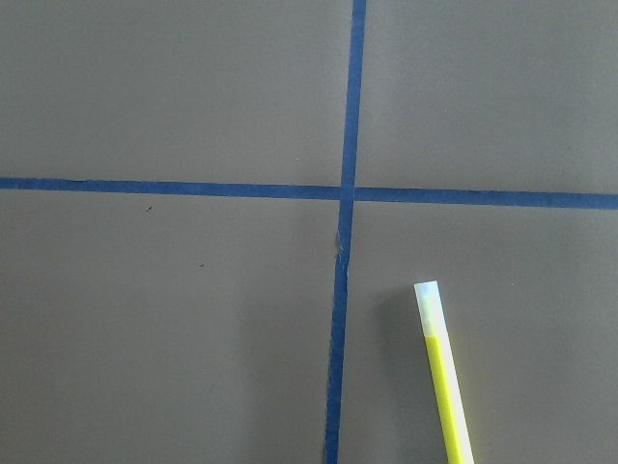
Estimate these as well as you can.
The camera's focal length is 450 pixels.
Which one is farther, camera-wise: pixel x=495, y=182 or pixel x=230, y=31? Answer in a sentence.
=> Pixel x=230, y=31 sits farther back.
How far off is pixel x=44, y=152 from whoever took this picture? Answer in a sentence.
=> It's roughly 0.383 m from the lens.
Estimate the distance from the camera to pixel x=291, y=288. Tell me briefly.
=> Roughly 0.330 m.
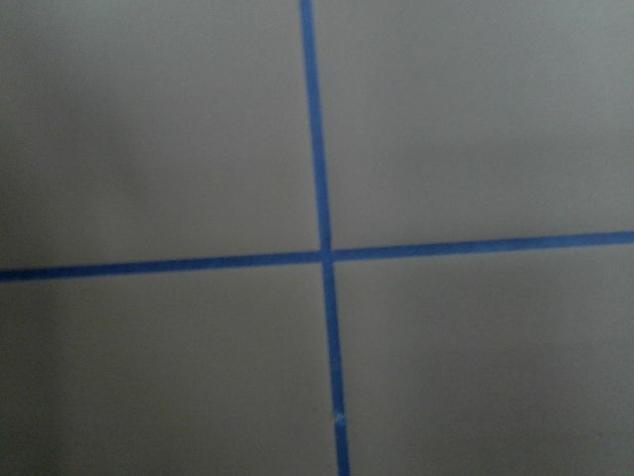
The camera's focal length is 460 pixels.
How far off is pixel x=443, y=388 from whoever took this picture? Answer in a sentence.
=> It's roughly 0.371 m from the lens.
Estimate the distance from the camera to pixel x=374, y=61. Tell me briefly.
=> Roughly 0.355 m.
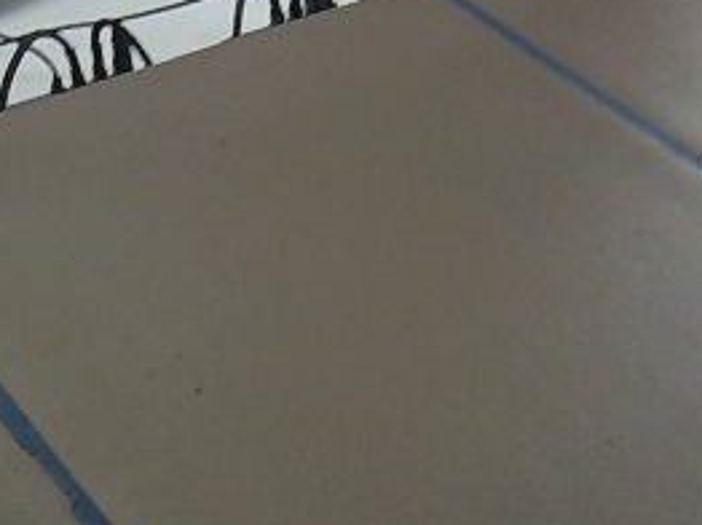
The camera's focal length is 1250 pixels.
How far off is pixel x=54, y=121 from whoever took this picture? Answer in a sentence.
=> It's roughly 0.639 m from the lens.
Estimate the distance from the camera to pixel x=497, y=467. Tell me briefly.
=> Roughly 0.511 m.
